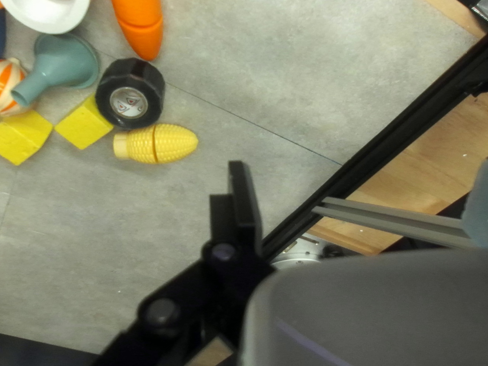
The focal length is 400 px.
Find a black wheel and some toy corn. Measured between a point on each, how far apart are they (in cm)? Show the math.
Black wheel: pixel (131, 95), depth ≈ 33.0 cm
Toy corn: pixel (158, 144), depth ≈ 36.2 cm
Difference in the image plane ≈ 4.2 cm
Depth difference = 36.2 - 33.0 = 3.2 cm
Straight-line distance = sqrt(difference in the image plane^2 + depth difference^2) = sqrt(4.2^2 + 3.2^2) = 5.3 cm
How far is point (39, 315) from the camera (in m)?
0.666
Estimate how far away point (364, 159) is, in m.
0.394
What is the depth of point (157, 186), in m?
0.446
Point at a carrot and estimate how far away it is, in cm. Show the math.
Location: (138, 9)
Opposite edges: (116, 17), (161, 8)
Apparent span = sqrt((161 - 116)^2 + (17 - 8)^2) = 46 px
Real span ≈ 3.3 cm
Distance = focal length * real span / apparent span = 400 * 3.3 / 46 = 28.7 cm
